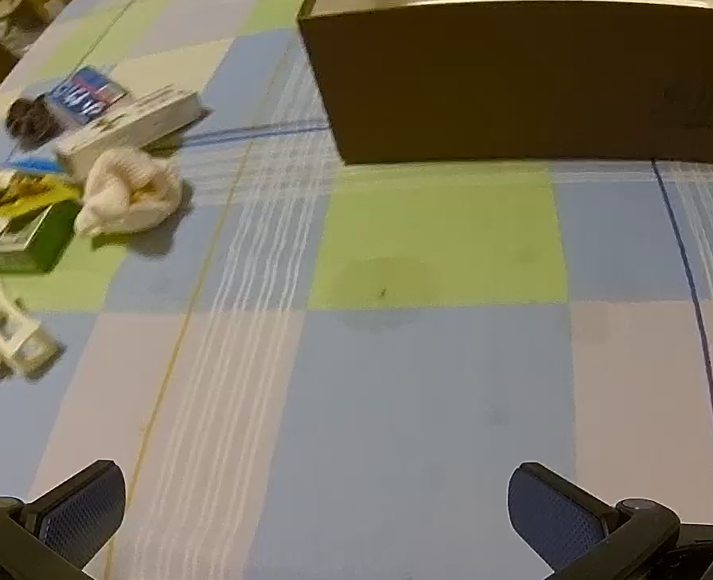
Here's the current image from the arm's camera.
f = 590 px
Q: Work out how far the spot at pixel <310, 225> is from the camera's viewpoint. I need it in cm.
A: 38.6 centimetres
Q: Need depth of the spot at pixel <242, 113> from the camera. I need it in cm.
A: 48.5 centimetres
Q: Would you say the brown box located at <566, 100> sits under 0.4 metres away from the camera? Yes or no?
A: Yes
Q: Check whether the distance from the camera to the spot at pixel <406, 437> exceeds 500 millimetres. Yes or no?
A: No
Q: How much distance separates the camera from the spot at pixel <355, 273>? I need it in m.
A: 0.353 metres
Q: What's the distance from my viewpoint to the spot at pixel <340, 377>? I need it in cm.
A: 31.1 centimetres
